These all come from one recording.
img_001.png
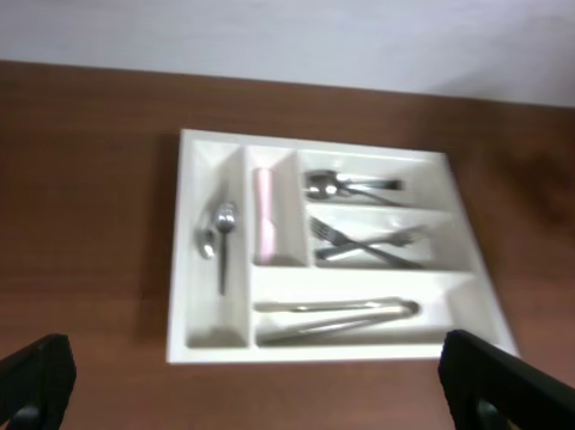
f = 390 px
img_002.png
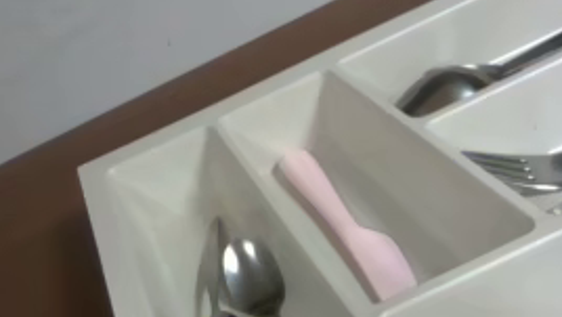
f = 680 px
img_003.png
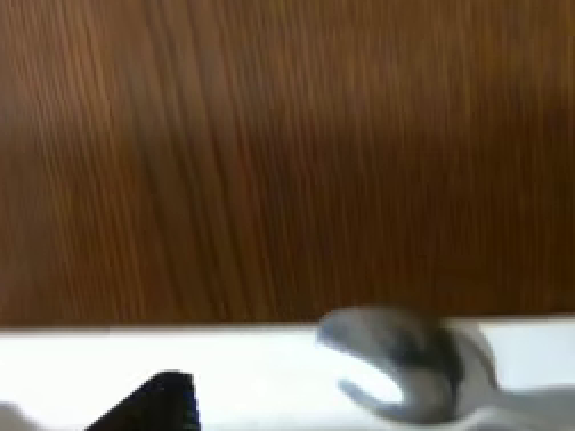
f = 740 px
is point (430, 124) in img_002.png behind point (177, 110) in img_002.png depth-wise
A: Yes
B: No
B
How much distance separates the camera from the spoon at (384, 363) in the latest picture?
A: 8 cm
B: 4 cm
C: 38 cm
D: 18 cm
D
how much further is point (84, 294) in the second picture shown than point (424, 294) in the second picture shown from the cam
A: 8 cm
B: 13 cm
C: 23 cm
B
